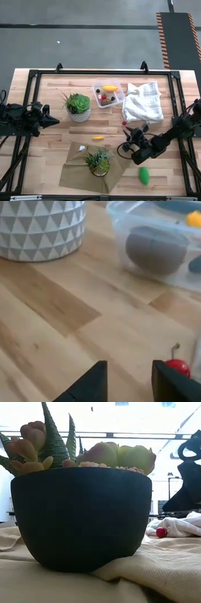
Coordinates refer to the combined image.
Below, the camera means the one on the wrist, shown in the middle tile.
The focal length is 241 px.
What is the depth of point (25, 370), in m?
0.17
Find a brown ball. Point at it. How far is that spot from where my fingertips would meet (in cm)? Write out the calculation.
Where the fingertips would meet: at (133, 370), depth ≈ 10.9 cm
Brown ball: at (156, 249), depth ≈ 23.6 cm
Ahead = object depth - fingertip depth = 23.6 - 10.9 = 12.7 cm
Right of the fingertips ≈ 3.6 cm
Down from the fingertips ≈ -9.7 cm
Distance = √(ahead² + right² + down²) = √(12.7² + 3.6² + (-9.7)²) = 16.4 cm
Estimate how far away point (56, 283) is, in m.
0.26
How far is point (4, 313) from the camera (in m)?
0.22
